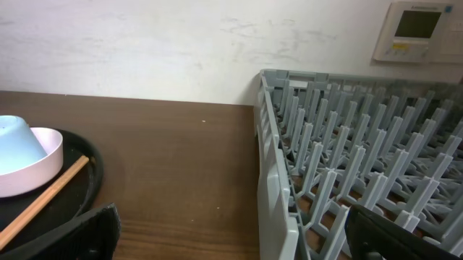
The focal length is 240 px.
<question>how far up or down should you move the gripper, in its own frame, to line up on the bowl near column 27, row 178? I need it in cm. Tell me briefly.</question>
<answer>It's 11.0 cm down in the gripper's frame.</answer>
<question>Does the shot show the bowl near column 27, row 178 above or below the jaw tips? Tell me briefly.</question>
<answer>In the shot, the bowl near column 27, row 178 is above the jaw tips.</answer>
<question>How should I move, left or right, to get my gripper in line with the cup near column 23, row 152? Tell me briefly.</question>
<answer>Left!</answer>
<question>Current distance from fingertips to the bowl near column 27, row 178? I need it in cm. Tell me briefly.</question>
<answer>About 33.1 cm from the bowl near column 27, row 178.</answer>
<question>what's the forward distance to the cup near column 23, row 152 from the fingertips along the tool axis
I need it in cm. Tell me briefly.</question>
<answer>Approximately 18.8 cm.</answer>
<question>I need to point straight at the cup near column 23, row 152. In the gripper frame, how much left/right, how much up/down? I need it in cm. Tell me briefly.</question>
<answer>Move 26.9 cm left and 8.1 cm down.</answer>
